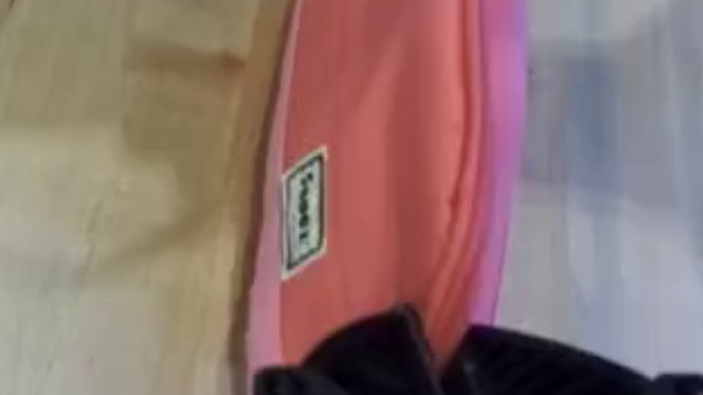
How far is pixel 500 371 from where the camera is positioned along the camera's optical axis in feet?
0.505

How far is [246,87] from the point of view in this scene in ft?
1.047

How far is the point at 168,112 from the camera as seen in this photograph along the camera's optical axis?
302 millimetres

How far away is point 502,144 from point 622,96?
224mm

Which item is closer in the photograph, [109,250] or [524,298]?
[109,250]

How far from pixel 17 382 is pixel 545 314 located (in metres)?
0.190

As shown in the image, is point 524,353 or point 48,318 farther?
point 48,318

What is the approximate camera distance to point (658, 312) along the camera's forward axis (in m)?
0.334

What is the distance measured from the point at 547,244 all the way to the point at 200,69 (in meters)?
0.149

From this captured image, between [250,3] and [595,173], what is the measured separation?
0.514 feet

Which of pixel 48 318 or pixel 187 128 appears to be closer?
pixel 48 318

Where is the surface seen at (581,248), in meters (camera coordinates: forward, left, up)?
(0.337, -0.089, -0.021)

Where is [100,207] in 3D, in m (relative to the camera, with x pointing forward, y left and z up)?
(0.275, 0.085, -0.003)

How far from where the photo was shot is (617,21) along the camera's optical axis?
0.407 metres

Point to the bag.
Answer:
(393, 139)

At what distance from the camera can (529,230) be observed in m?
0.333

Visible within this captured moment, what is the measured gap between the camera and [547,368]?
0.151 metres

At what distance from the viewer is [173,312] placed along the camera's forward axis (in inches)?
10.46
